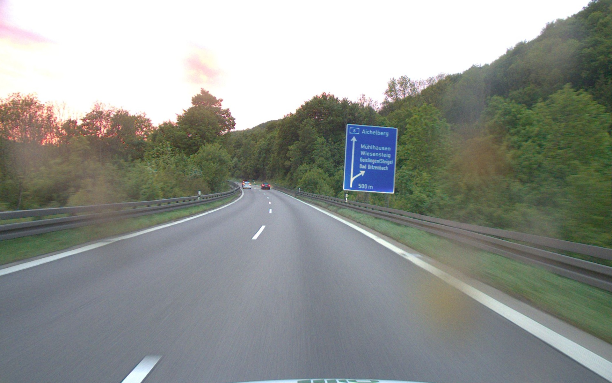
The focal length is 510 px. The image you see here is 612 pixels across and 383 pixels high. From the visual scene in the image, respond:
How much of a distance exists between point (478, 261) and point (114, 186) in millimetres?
37862

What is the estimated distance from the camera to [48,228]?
12724 mm

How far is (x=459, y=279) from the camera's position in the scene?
927 cm

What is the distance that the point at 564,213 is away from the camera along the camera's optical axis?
18.2m

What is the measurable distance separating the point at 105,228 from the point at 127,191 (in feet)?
66.5

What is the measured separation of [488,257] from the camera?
986 cm

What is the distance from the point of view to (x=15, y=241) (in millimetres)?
11537

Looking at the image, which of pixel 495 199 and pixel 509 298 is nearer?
pixel 509 298

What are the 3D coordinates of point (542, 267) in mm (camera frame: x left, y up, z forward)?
(-3661, -1188, 8135)

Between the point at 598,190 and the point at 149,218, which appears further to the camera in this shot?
the point at 149,218

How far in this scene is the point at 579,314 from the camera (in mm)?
6271

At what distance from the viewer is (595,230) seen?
1752 centimetres

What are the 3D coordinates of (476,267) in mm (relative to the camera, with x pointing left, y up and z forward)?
(-3159, -1433, 9822)

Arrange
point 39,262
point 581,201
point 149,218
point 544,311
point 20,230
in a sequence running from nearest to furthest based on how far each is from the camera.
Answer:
point 544,311
point 39,262
point 20,230
point 581,201
point 149,218

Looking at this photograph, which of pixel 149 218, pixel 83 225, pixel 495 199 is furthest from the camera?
pixel 495 199

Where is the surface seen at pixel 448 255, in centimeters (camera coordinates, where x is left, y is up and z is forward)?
(-310, -144, 1164)

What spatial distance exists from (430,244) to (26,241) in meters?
9.91

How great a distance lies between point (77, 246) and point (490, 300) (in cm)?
1063

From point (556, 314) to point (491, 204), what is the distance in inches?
954

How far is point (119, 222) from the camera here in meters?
18.3

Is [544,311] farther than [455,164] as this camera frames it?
No

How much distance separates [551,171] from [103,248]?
107 feet

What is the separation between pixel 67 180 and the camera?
130 feet
